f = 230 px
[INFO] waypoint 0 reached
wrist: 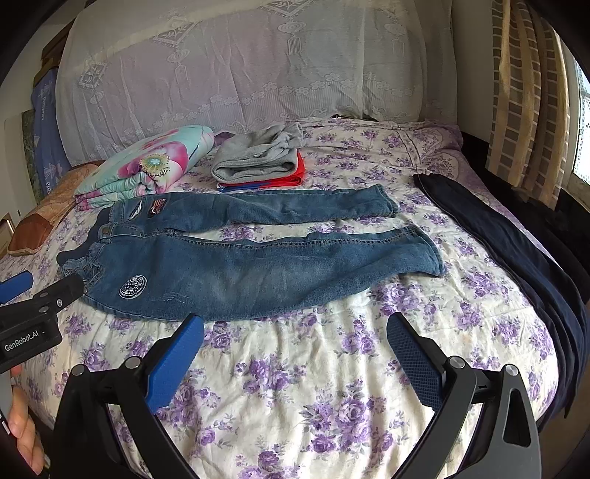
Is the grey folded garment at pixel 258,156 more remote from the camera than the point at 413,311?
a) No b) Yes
b)

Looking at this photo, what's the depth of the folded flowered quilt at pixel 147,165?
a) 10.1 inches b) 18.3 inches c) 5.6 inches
b)

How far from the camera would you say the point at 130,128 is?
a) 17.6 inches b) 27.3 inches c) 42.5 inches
b)

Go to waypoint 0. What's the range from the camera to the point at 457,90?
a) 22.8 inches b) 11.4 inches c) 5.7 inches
a)

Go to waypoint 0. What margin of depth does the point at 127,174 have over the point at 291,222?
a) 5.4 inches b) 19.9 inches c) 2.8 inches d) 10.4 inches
c)

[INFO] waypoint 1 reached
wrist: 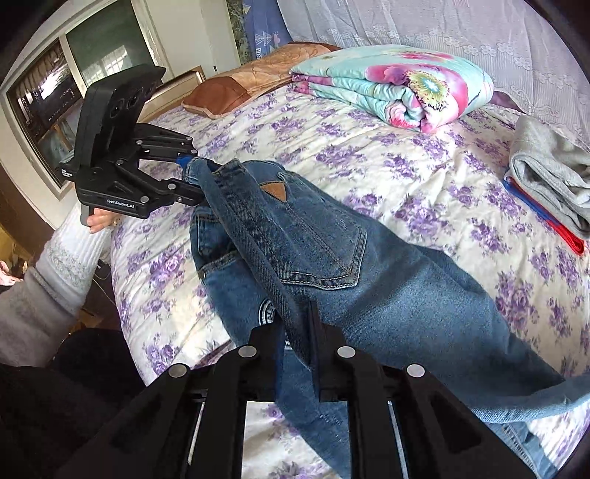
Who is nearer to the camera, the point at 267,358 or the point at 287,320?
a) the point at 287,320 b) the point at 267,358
b)

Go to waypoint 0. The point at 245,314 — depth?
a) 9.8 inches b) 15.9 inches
a)

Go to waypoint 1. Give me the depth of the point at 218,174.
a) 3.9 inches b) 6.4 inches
b)

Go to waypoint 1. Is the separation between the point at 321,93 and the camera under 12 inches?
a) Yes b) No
b)

